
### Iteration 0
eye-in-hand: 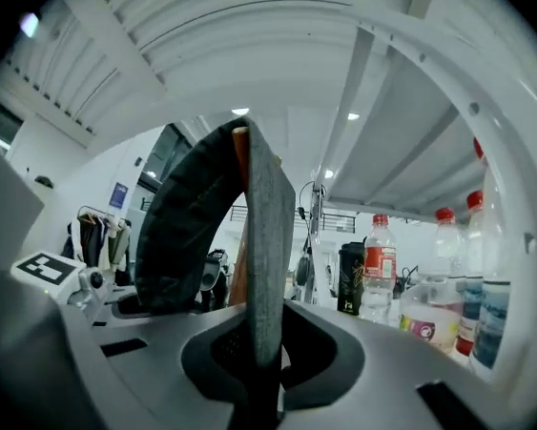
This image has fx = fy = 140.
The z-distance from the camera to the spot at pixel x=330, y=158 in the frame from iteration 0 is 418 millimeters.

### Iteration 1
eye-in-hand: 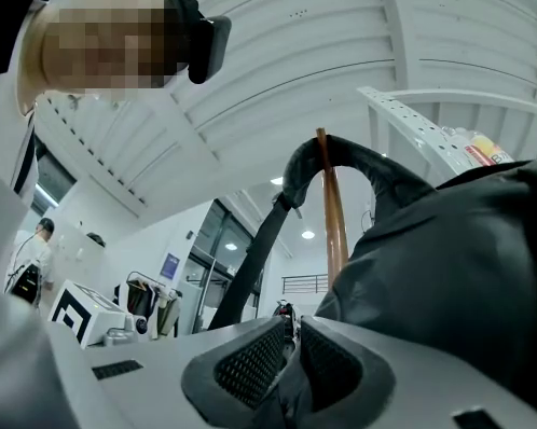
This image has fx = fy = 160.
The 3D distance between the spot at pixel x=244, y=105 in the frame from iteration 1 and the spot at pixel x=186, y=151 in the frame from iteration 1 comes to 778 millimeters.
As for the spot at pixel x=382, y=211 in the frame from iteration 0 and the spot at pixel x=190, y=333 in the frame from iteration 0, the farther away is the spot at pixel x=382, y=211 in the frame from iteration 0.
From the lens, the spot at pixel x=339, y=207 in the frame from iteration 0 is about 547 millimeters away.
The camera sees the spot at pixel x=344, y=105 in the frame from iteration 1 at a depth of 1089 millimeters.
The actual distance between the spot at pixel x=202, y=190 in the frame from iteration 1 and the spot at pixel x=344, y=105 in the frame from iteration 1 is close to 1651 millimeters.
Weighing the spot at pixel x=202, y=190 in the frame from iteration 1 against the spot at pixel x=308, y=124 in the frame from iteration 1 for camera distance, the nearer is the spot at pixel x=308, y=124 in the frame from iteration 1.
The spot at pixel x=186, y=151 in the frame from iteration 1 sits 1617 millimeters from the camera.
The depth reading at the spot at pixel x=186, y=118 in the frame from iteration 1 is 1367 millimeters.
